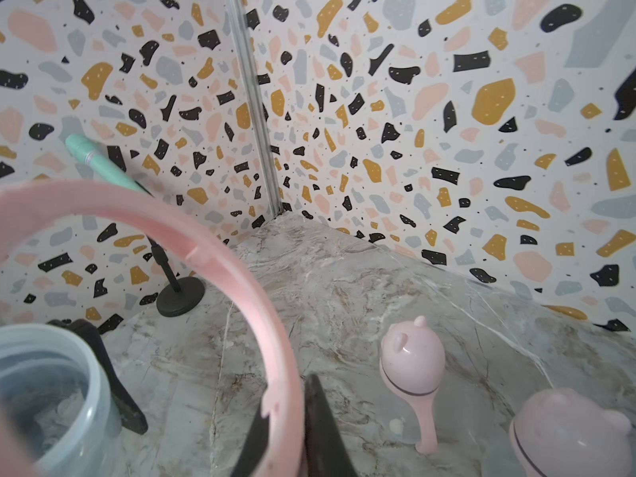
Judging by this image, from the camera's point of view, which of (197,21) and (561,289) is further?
(197,21)

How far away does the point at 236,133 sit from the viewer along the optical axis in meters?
0.764

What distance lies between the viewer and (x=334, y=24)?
21.53 inches

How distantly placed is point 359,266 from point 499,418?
35.7 cm

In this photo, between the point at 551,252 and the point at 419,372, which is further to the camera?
the point at 551,252

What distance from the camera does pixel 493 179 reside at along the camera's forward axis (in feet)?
1.690

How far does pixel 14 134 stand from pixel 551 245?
975mm

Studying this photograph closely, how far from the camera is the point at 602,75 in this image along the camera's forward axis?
0.381 m

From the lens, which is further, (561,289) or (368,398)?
(561,289)

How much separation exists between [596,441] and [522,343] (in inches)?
11.56

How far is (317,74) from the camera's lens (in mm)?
624

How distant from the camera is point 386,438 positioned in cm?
39.0

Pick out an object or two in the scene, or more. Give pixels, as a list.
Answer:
- pink two-handled collar (239,289)

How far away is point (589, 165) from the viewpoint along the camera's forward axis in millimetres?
431

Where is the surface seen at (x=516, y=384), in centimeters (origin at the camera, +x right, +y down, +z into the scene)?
(29.9, 20.8, 43.7)

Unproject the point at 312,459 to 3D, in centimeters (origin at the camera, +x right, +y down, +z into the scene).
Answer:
(-0.2, 4.8, 6.3)

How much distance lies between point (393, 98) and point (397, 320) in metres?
0.413

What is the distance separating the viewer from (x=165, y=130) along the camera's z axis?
0.620 meters
